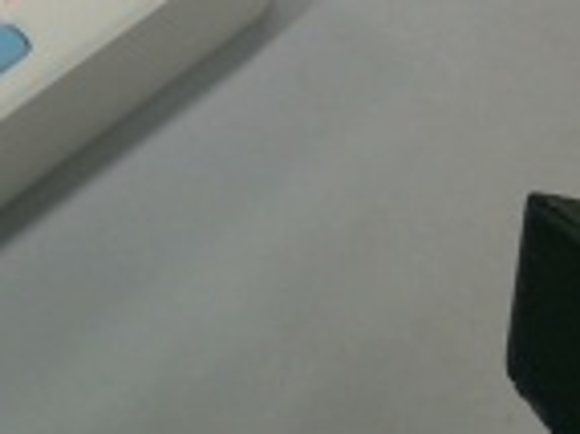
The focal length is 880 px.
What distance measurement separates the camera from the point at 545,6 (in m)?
0.225

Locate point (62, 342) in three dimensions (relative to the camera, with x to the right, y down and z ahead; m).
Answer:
(-0.048, 0.027, 0.182)

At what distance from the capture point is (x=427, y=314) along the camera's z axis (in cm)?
18.6

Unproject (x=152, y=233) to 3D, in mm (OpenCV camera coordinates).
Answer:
(-31, 4, 195)

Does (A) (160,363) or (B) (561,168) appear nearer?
(A) (160,363)

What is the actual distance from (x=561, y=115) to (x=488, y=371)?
65 mm

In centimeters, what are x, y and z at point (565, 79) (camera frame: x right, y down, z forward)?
(6.3, -3.2, 21.4)

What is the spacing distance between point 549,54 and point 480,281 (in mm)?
63

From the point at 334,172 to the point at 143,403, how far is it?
0.220 ft

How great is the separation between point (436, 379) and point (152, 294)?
60 millimetres

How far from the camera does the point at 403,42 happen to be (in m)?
0.220

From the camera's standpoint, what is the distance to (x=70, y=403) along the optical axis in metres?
0.176

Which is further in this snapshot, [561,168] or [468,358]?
[561,168]

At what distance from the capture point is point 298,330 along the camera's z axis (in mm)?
184

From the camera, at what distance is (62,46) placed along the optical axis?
18.3 centimetres

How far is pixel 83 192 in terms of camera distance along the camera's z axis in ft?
0.655

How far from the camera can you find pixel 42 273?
0.190 m

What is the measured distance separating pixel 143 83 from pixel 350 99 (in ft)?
0.161

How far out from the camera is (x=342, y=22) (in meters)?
0.223

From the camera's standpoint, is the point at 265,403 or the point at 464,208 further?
the point at 464,208

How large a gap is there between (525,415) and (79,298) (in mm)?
93
